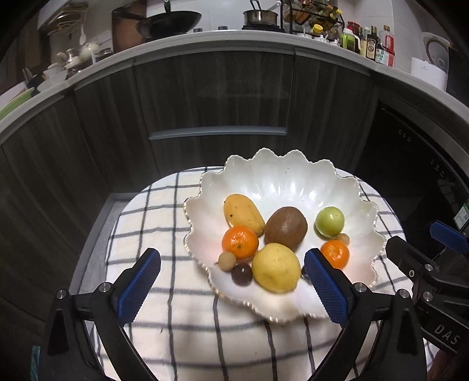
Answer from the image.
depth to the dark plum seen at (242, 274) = 200 millimetres.
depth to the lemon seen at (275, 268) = 181 millimetres.
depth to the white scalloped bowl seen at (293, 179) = 330 millimetres.
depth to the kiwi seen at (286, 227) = 224 millimetres.
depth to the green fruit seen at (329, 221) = 237 millimetres.
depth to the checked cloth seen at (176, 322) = 182 millimetres.
